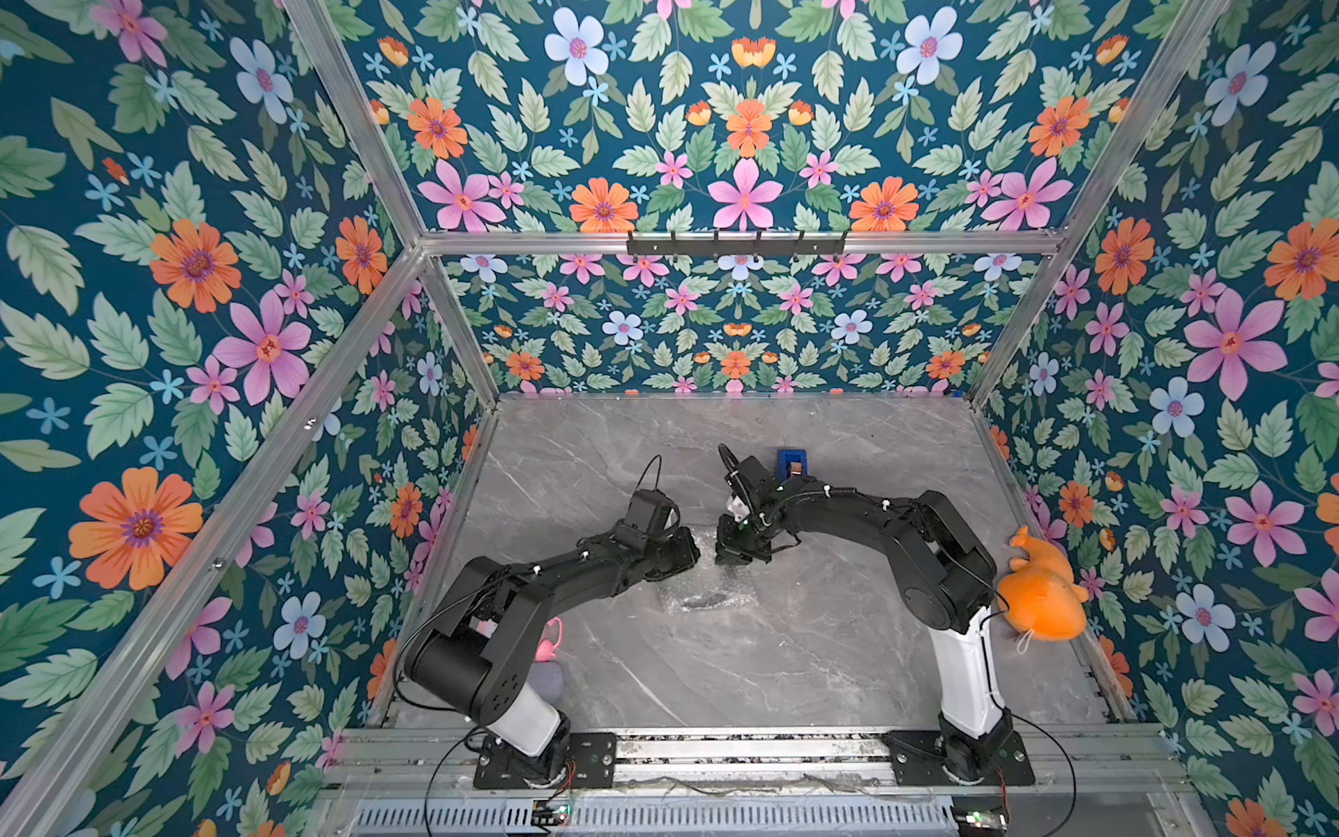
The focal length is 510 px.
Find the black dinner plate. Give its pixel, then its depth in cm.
(710, 600), 88.6 cm
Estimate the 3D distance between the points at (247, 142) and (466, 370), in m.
0.581
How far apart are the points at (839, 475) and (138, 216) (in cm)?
106.5
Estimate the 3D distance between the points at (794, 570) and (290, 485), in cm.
79.0
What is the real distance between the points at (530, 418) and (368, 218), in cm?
49.1
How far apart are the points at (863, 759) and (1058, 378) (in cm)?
78.8
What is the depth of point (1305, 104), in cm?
58.4
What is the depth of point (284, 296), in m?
0.681
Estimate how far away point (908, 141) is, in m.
0.828
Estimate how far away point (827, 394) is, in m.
1.262
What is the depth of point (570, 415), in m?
1.204
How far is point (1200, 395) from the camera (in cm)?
71.7
